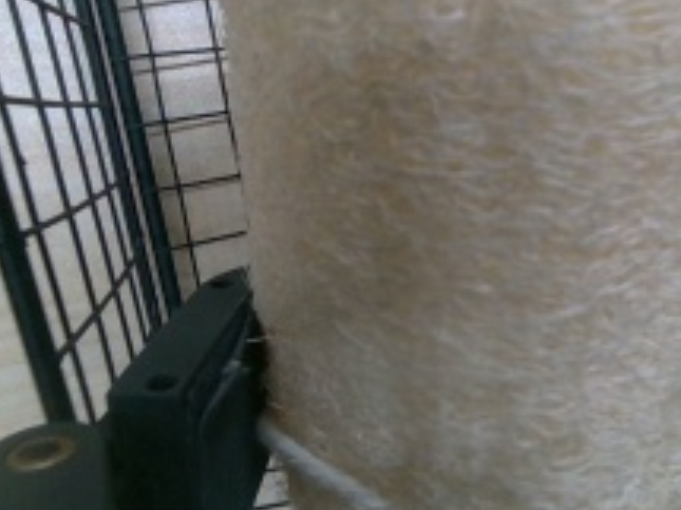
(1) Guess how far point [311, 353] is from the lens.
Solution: Around 68 millimeters.
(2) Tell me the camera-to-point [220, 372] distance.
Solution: Around 76 millimeters.
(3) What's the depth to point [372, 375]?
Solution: Around 63 millimeters.
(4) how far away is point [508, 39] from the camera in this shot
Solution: Around 49 millimeters.
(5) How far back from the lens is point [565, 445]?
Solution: Around 59 millimeters.
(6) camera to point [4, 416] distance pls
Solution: Around 153 millimeters.
